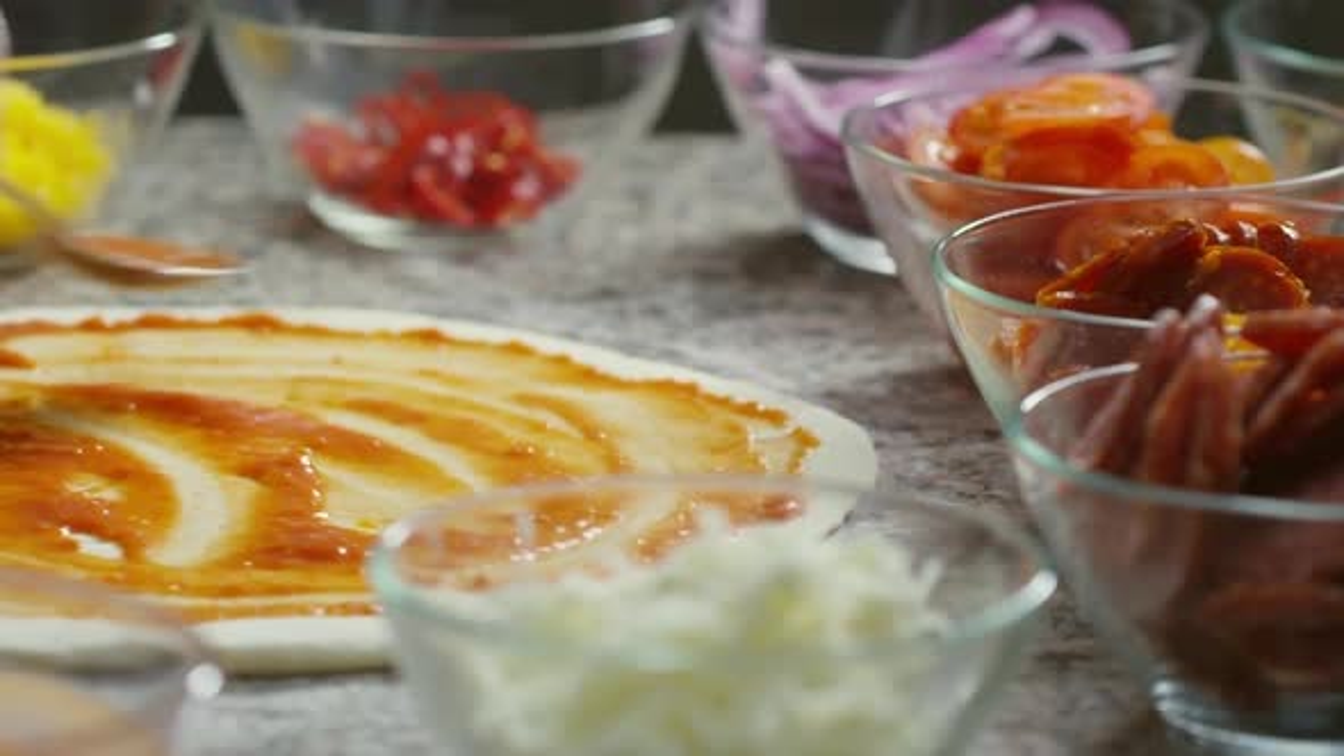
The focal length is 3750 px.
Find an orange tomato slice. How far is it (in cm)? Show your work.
Pixel: (1060, 155)
Edge pixels: (980, 167), (1133, 149)
Size in the image = sqrt((1133 - 980)^2 + (167 - 149)^2) = 154 px
True size ≈ 3.5 cm
Distance from the camera = focal length * true size / size in the image = 3750 * 3.5 / 154 = 85.2 cm
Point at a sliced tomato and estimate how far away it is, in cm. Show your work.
Pixel: (1078, 103)
Edge pixels: (1001, 112), (1153, 99)
Size in the image = sqrt((1153 - 1001)^2 + (112 - 99)^2) = 153 px
True size ≈ 3.6 cm
Distance from the camera = focal length * true size / size in the image = 3750 * 3.6 / 153 = 88.2 cm
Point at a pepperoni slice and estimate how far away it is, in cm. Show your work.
Pixel: (1247, 281)
Edge pixels: (1197, 267), (1308, 294)
Size in the image = sqrt((1308 - 1197)^2 + (294 - 267)^2) = 114 px
True size ≈ 2.4 cm
Distance from the camera = focal length * true size / size in the image = 3750 * 2.4 / 114 = 78.9 cm
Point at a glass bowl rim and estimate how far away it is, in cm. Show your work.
Pixel: (935, 645)
Edge pixels: (374, 563), (1051, 570)
Size in the image = sqrt((1051 - 374)^2 + (570 - 563)^2) = 677 px
True size ≈ 11.6 cm
Distance from the camera = focal length * true size / size in the image = 3750 * 11.6 / 677 = 64.3 cm
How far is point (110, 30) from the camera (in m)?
1.039
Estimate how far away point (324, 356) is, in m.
0.900
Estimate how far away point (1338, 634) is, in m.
0.659
